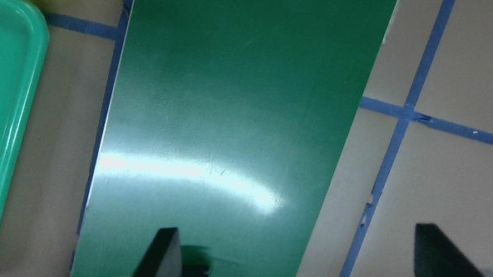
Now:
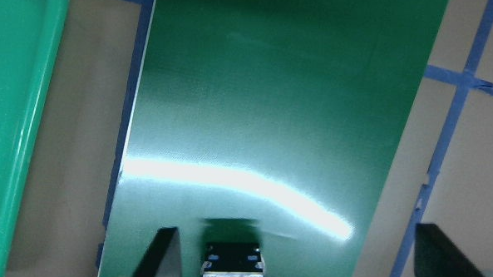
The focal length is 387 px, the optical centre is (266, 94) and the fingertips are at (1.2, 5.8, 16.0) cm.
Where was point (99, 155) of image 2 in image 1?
[74, 173]
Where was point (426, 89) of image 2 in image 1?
[370, 121]
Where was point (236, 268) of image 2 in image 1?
out of view
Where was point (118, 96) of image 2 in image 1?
[92, 121]
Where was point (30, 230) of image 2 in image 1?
[10, 235]
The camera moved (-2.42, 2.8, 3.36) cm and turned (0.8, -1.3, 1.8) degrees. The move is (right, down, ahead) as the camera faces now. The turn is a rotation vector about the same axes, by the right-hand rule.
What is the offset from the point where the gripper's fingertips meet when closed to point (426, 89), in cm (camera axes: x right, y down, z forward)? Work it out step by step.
Match in image 1: (370, 121)
Lens distortion: small
With the camera's turn undone = (370, 121) rotated by (-0.8, 1.3, -1.8) degrees = (380, 123)
Shift in x = 380 - 426 = -46 px
Pixels from centre = 380 - 266 = 114 px
Depth = (focal length × move right - pixels from centre × move ahead) / shift = (387 × (-2.42) - 114 × 3.36) / (-46) = (-936.54 - 383.04) / (-46) = -1319.58 / (-46) = 28.7 cm
Right of the camera = (x - centre x) × depth / focal length = (426 - 266) × 28.7 / 387 = 11.9 cm
Down from the camera = (y - centre y) × depth / focal length = (89 - 94) × 28.7 / 387 = -0.4 cm
Offset = (right, down, depth) - fingertips = (11.9, -0.4, 28.7) - (1.2, 5.8, 16.0) = (10.7, -6.2, 12.7) cm
If I closed now, would that point be between the fingertips? no
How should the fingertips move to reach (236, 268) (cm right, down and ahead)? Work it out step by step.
Match in image 1: out of view, so can't triangulate
Estimated depth ≈ 21.9 cm
Right of the camera = (x - centre x) × depth / focal length = (236 - 266) × 21.9 / 387 = -1.7 cm
Down from the camera = (y - centre y) × depth / focal length = (268 - 94) × 21.9 / 387 = 9.8 cm
Offset = (right, down, depth) - fingertips = (-1.7, 9.8, 21.9) - (1.2, 5.8, 16.0) = (-2.9, 4.0, 5.9) cm
If I closed now, would that point be between the fingertips? no
